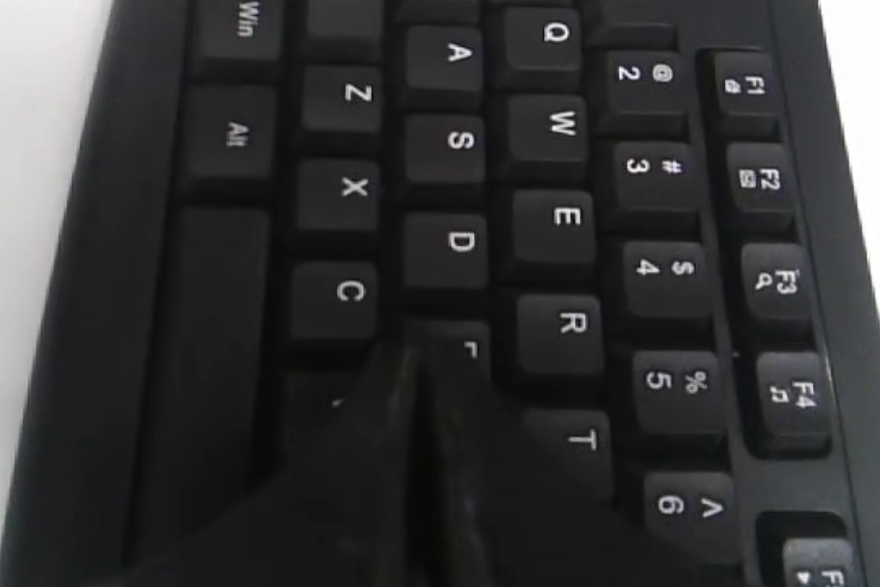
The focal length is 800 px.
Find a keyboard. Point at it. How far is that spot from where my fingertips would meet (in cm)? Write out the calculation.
Where the fingertips would meet: pixel (421, 444), depth: about 12.0 cm
Keyboard: pixel (462, 152), depth: about 14.6 cm
Ahead = object depth - fingertip depth = 14.6 - 12.0 = 2.6 cm
Right of the fingertips: about 0.8 cm
Down from the fingertips: about -4.6 cm
Straight-line distance = sqrt(ahead^2 + right^2 + down^2) = sqrt(2.6^2 + 0.8^2 + (-4.6)^2) = 5.3 cm
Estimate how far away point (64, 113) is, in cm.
16.3
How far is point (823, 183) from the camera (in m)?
0.151
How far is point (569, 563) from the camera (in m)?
0.060
